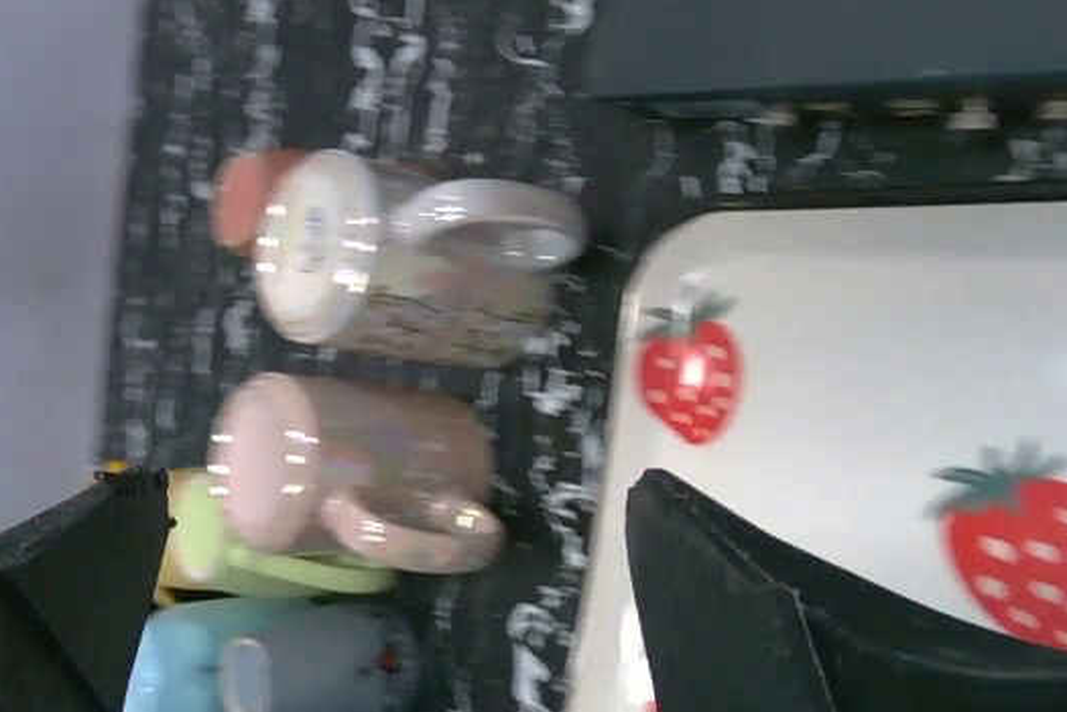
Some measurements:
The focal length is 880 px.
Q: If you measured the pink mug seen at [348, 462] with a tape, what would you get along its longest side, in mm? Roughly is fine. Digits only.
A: 139
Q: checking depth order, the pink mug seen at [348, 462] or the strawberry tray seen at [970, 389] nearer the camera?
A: strawberry tray
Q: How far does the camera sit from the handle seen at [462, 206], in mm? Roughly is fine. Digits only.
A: 351
